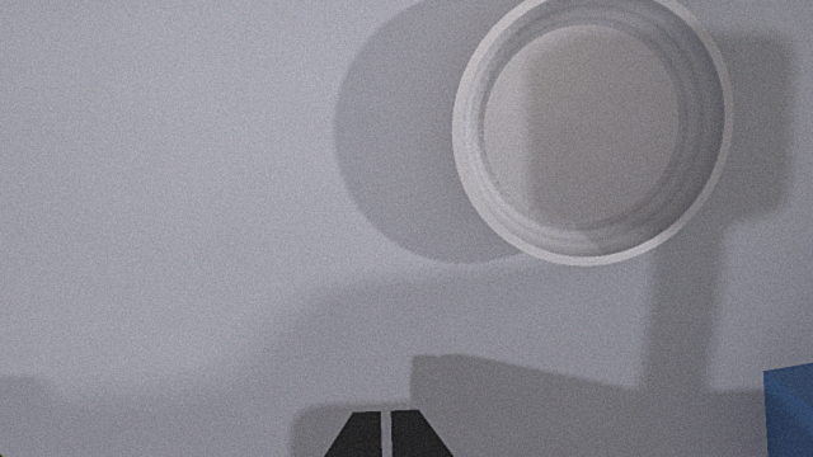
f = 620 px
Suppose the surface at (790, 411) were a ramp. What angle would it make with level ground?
90 deg

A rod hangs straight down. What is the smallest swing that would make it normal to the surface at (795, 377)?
90 deg

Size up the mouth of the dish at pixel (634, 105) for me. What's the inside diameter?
5.9 cm

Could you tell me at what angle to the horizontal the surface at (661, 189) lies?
46 deg

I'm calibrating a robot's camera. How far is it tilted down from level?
78 deg

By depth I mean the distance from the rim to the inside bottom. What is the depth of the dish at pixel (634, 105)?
0.9 cm

